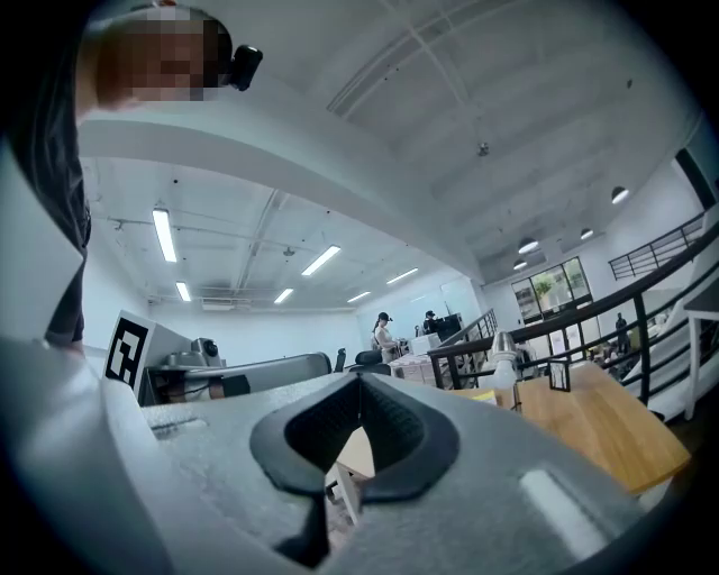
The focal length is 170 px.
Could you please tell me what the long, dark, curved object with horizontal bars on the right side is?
It is a metal railing.

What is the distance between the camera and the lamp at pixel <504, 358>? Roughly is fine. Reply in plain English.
In camera coordinates, the lamp at pixel <504, 358> has a depth of 1 ft.

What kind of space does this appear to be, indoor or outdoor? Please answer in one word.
Indoor

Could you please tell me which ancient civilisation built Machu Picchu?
The Inca civilisation

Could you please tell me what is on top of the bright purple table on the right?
The table on the right is actually a light wood colour rather than purple, and a white bulb-shaped object is near its edge.

